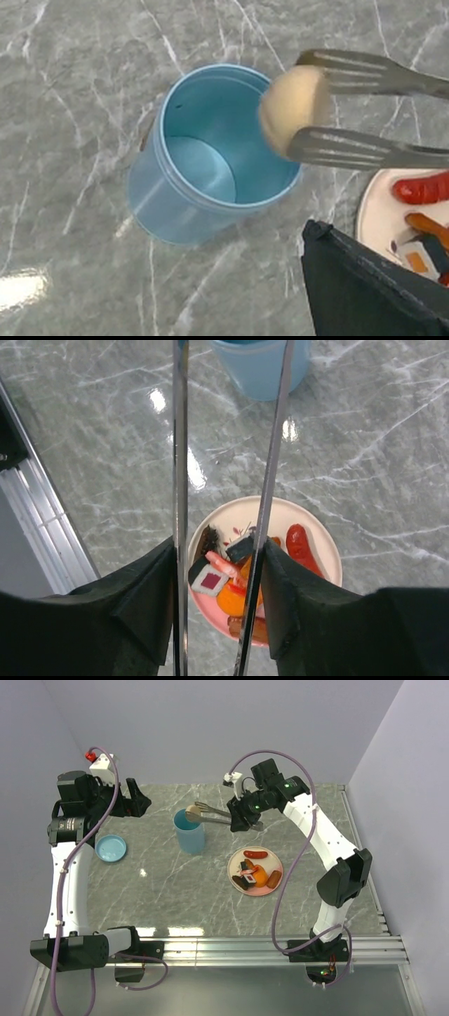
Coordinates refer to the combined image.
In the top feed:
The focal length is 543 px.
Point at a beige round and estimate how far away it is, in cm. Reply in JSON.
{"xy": [290, 107], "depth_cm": 30.0}
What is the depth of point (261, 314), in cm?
49.7
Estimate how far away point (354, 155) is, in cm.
30.0
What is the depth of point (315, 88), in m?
0.301
